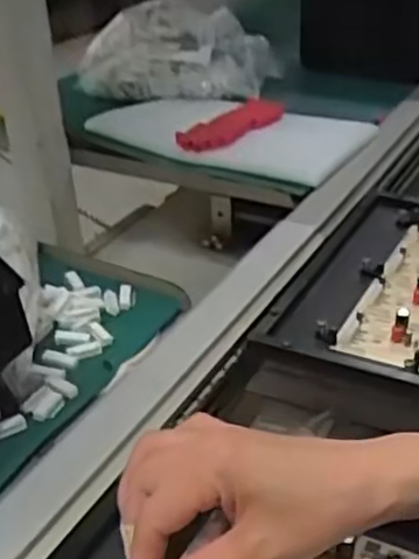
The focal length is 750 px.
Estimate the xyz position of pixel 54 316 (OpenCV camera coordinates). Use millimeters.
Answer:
(-107, 28, 543)

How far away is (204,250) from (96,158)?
15.0 cm

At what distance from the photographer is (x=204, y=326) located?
56.4 centimetres

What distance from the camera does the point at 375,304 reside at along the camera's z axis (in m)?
0.58

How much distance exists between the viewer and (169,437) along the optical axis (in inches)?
14.65

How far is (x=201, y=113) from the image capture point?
96.8 centimetres

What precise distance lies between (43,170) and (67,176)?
0.03 meters

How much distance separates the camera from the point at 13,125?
0.76m

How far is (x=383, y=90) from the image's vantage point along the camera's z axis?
1.04 meters

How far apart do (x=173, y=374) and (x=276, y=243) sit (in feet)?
0.65

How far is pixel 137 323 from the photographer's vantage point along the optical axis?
0.55 meters

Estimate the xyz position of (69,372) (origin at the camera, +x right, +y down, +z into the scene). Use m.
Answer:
(-0.090, 0.062, 0.495)

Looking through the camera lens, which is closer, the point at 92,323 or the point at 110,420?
the point at 110,420

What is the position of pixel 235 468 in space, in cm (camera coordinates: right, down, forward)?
(1.1, 8.2, 32.0)

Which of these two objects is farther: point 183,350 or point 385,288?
point 385,288

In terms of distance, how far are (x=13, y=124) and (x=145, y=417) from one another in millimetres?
391

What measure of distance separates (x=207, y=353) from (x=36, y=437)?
0.14 m

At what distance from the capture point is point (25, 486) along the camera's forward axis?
1.378 feet

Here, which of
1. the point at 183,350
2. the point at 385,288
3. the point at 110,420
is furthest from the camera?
the point at 385,288

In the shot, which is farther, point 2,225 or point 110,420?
point 2,225

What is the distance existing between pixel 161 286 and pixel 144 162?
0.868 ft

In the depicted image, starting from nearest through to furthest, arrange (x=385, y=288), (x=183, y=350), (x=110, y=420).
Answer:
(x=110, y=420) < (x=183, y=350) < (x=385, y=288)

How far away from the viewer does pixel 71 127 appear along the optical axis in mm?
842
